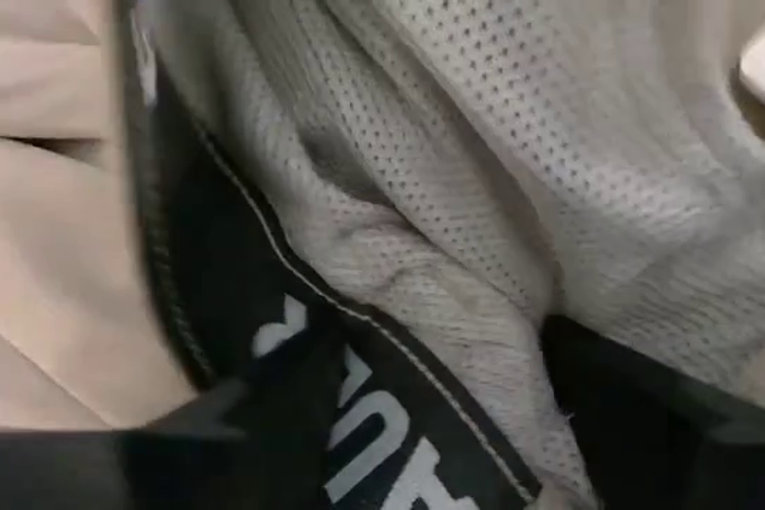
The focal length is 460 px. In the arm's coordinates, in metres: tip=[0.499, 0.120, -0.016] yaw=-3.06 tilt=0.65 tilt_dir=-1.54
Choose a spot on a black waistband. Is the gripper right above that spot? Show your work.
Black waistband: at (366, 424)
Where the gripper would land: (444, 335)
Error right in the picture ≈ -0.018 m
Error up in the picture ≈ -0.020 m
Picture right, in the arm's axes = (cos(yaw), sin(yaw)) = (cos(-3.06), sin(-3.06)) = (-0.997, -0.082)
Picture up, in the arm's axes = (-sin(yaw), cos(yaw)) = (0.082, -0.997)
Move = error right * picture right + error up * picture up = -0.018 * (-0.997, -0.082) + (-0.020) * (0.082, -0.997) = (0.016, 0.021) m
Goal = tip + move = (0.499, 0.120) + (0.016, 0.021) = (0.515, 0.141) m
Length of the move = sqrt(0.016^2 + 0.021^2) = 0.026 m
Lined up (within 0.02 m)? 0.026 >= 0.02, so no
